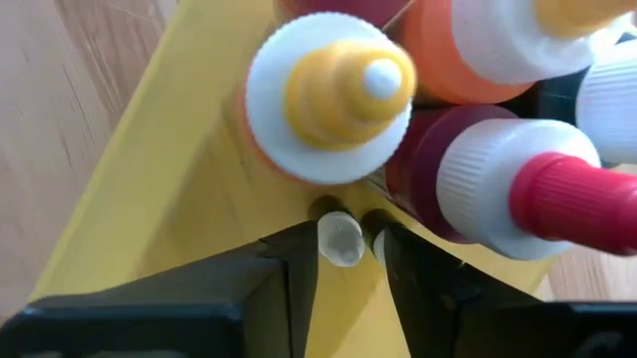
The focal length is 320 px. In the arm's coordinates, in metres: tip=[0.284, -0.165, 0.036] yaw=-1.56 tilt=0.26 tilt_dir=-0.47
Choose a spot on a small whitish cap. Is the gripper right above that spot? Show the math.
Small whitish cap: at (340, 239)
Where the gripper would land: (348, 224)
Gap right in the picture ≈ -0.003 m
Gap up in the picture ≈ -0.005 m
Picture right, in the arm's axes = (cos(yaw), sin(yaw)) = (cos(-1.56), sin(-1.56)) = (0.011, -1.000)
Picture up, in the arm's axes = (-sin(yaw), cos(yaw)) = (1.000, 0.011)
Move = gap right × picture right + gap up × picture up = -0.003 × (0.011, -1.000) + (-0.005) × (1.000, 0.011) = (-0.005, 0.003) m
New position = tip + move = (0.284, -0.165) + (-0.005, 0.003) = (0.279, -0.162) m
Length of the move = √((-0.005)² + 0.003²) = 0.006 m
Lined up (within 0.02 m)? 0.006 < 0.02, so yes
